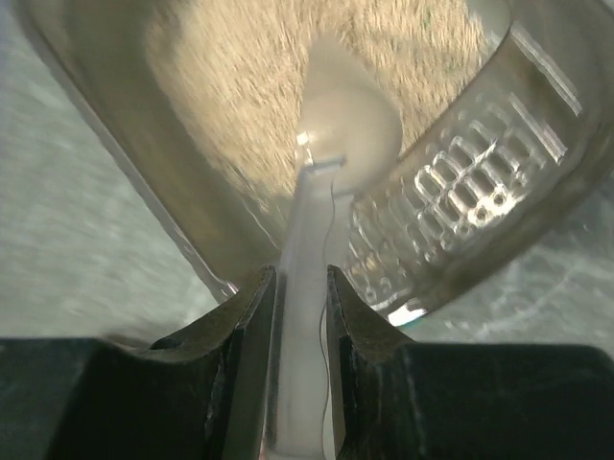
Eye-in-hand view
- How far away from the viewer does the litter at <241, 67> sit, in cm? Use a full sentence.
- Seen from the camera, the litter at <241, 67> lies at a depth of 29.0 centimeters.
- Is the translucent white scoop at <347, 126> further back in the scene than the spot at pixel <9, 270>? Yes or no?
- No
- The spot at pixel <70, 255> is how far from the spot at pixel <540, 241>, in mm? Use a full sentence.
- Measured point to point, the spot at pixel <540, 241> and the spot at pixel <70, 255> are 471 millimeters apart.
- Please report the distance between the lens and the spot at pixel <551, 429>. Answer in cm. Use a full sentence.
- The camera sees the spot at pixel <551, 429> at a depth of 2.9 centimeters.
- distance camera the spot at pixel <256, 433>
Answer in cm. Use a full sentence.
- Measured from the camera, the spot at pixel <256, 433> is 10.4 centimeters away.
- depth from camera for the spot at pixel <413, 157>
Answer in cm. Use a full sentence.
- The spot at pixel <413, 157> appears at a camera distance of 19.1 centimeters.
